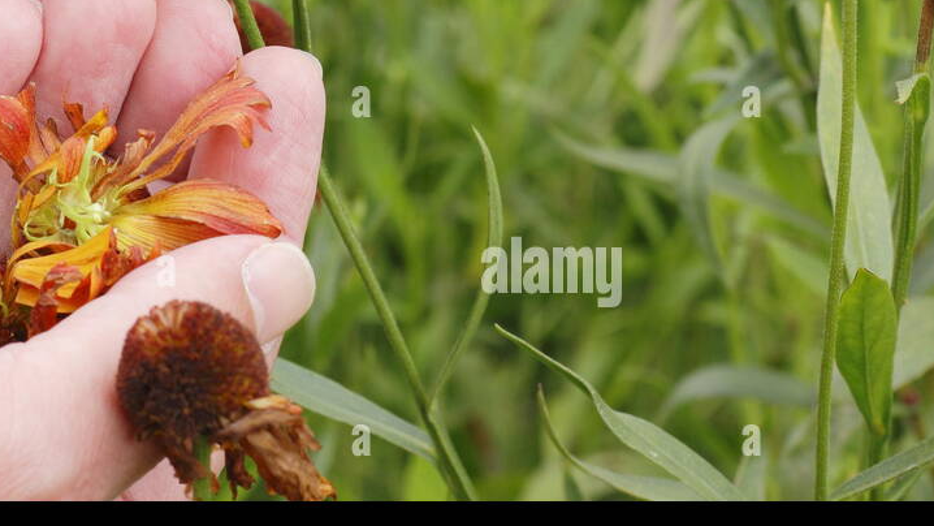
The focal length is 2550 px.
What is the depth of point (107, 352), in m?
0.390
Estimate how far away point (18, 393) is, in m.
0.386
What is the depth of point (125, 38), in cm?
45.6
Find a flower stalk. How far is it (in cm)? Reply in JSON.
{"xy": [334, 194], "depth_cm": 40.7}
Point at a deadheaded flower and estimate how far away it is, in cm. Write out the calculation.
Location: (112, 193)
Opposite edges: (14, 227), (247, 145)
Size in the image = √((247 - 14)² + (227 - 145)²) = 247 px
True size ≈ 4.2 cm
Depth = focal length · true size / size in the image = 2550 · 4.2 / 247 = 43.4 cm
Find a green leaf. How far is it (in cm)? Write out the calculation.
Location: (860, 171)
Opposite edges: (826, 4), (887, 283)
Size in the image = √((887 - 826)² + (283 - 4)²) = 286 px
True size ≈ 4.8 cm
Depth = focal length · true size / size in the image = 2550 · 4.8 / 286 = 42.8 cm
